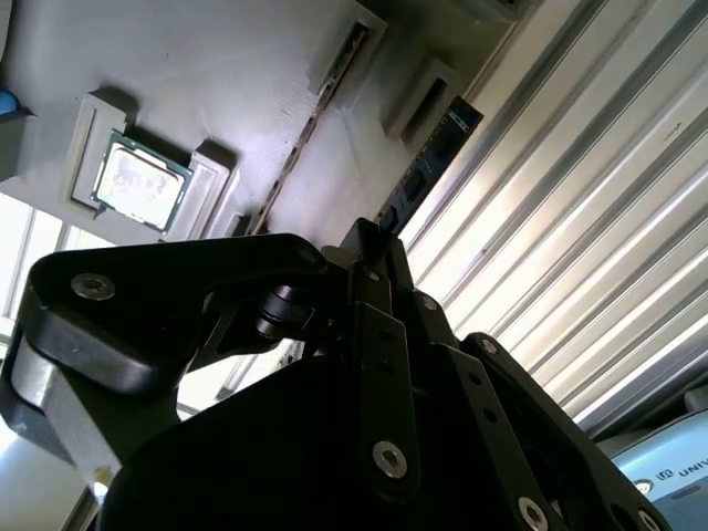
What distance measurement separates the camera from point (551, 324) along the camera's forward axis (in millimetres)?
258

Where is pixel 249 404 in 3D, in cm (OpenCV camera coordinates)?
(-1.7, 2.3, 7.2)

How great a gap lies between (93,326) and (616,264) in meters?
0.251

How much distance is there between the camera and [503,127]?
0.657 feet

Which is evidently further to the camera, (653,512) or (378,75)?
(378,75)

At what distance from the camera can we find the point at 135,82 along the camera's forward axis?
0.614 ft

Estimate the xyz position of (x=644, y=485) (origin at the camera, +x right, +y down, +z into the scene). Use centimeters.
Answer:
(18.4, 13.9, 27.3)

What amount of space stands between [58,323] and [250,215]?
0.156 meters

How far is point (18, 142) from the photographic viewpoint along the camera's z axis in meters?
0.196

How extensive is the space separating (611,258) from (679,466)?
5.65 inches

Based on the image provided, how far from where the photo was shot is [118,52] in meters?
0.181

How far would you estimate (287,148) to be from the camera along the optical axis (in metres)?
0.202

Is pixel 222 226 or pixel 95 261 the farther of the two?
pixel 222 226

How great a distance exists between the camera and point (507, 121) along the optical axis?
0.199 meters

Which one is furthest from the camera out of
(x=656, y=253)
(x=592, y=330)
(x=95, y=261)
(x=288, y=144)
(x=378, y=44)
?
(x=592, y=330)

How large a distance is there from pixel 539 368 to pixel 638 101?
0.162m

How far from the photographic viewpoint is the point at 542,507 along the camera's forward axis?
0.210 feet
